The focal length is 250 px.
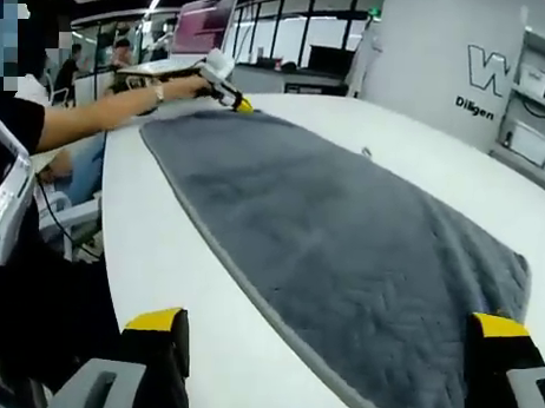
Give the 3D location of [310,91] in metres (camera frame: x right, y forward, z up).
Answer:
(0.379, 2.500, 1.227)

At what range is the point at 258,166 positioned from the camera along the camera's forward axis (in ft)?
1.23

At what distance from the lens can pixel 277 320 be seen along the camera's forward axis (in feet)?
0.56

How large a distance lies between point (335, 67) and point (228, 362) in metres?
4.04

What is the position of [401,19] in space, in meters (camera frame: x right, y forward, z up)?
(1.345, 1.981, 2.140)

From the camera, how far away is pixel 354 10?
9.725ft

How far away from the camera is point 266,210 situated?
28.3 centimetres

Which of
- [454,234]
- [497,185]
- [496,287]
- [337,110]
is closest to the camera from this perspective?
[496,287]

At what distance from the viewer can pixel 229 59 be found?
1.745ft

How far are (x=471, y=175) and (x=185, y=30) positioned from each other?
3.523ft

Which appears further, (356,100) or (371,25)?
(371,25)

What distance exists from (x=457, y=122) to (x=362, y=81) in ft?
3.84

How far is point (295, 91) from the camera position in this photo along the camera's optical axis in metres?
2.43

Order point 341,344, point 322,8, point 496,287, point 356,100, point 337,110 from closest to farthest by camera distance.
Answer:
1. point 341,344
2. point 496,287
3. point 337,110
4. point 356,100
5. point 322,8

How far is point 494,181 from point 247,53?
20.634ft

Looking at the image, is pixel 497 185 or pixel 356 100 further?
pixel 356 100

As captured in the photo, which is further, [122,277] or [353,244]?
[353,244]

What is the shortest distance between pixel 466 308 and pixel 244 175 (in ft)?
1.03

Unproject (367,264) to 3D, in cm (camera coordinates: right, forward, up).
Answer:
(8.9, 22.1, -5.9)

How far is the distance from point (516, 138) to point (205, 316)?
2416 mm

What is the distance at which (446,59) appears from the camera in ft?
6.01

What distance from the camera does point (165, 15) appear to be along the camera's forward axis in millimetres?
3771

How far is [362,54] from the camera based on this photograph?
2266mm
